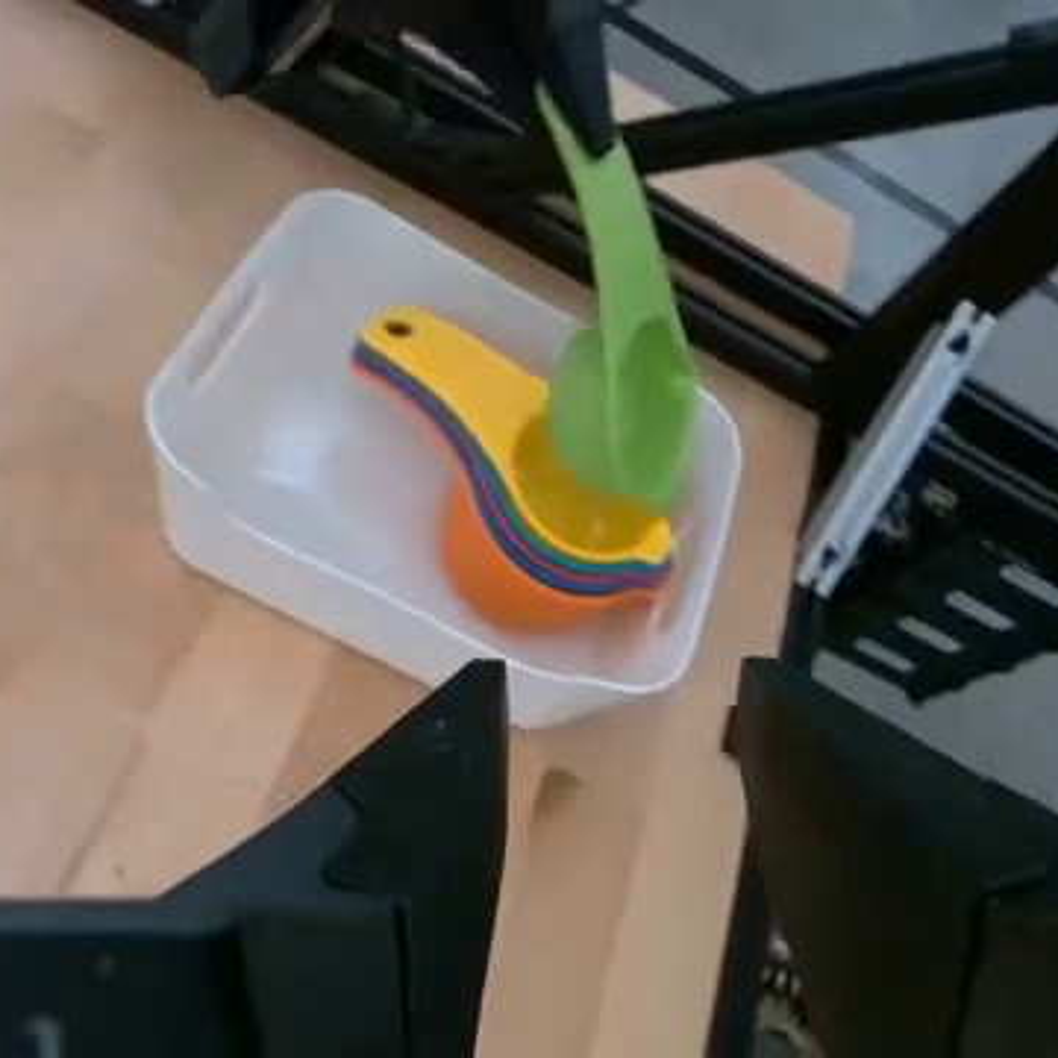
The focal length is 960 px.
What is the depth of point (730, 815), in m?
0.40
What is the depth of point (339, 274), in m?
0.37
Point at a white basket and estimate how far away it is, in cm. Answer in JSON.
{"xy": [304, 474], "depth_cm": 38.8}
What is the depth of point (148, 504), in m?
0.36
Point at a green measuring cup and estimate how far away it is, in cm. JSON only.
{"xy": [624, 386], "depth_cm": 30.6}
